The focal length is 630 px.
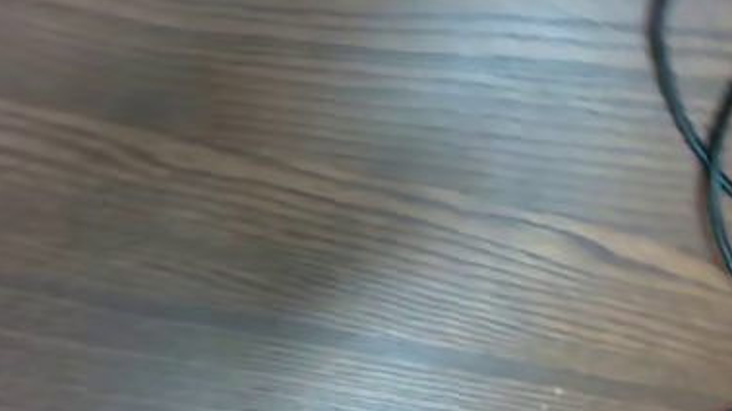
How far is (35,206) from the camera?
279 millimetres

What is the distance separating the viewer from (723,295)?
11.24 inches

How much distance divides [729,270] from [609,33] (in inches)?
5.08

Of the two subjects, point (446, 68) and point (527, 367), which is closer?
point (446, 68)

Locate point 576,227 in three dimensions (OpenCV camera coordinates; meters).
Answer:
(0.096, 0.010, 0.279)

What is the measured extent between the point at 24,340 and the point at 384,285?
0.511 feet

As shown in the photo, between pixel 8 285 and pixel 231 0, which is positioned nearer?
pixel 231 0

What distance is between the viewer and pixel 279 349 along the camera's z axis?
29.2 cm

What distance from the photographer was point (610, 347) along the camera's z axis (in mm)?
291

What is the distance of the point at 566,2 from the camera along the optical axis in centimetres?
25.9

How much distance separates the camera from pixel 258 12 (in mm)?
262

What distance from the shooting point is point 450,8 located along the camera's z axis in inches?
10.26

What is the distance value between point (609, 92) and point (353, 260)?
135 millimetres

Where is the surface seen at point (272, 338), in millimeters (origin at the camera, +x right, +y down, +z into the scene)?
(-41, 60, 290)

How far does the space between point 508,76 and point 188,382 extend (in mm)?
197

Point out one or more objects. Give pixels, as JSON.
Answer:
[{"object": "cables", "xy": [713, 210]}]

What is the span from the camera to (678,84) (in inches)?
10.44
